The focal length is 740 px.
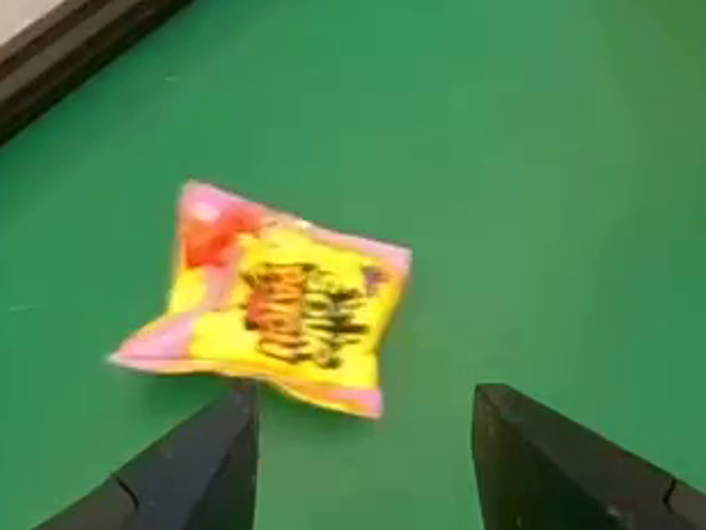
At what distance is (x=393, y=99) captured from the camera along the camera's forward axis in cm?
27.4

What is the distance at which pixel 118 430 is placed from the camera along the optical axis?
0.213 m

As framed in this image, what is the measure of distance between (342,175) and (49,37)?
11.3cm

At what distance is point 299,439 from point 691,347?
12.7 cm

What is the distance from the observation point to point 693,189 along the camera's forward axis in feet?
0.887

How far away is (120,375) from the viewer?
220 millimetres

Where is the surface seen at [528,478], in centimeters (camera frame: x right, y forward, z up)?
(1.9, 8.3, -2.3)

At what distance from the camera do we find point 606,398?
234 millimetres

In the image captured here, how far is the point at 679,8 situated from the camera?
0.305 metres

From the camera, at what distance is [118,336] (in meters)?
0.225

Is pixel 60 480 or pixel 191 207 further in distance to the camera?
pixel 191 207

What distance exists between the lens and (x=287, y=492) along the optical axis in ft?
0.693

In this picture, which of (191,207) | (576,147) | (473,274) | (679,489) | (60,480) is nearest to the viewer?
(679,489)

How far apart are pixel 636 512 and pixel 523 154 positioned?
214mm

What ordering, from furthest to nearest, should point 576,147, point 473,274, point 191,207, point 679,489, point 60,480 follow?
point 576,147 > point 473,274 > point 191,207 > point 60,480 > point 679,489

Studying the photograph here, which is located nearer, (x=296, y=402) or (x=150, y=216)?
(x=296, y=402)

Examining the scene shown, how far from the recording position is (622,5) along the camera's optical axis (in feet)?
0.994

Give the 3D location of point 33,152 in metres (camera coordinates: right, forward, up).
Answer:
(-0.112, 0.249, 0.039)

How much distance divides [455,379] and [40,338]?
129 mm

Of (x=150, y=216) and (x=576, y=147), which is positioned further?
(x=576, y=147)

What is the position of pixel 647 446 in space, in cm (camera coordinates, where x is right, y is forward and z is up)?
(8.7, 22.9, -5.4)

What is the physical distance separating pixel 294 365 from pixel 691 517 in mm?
143

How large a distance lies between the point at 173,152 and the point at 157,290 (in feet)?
0.172
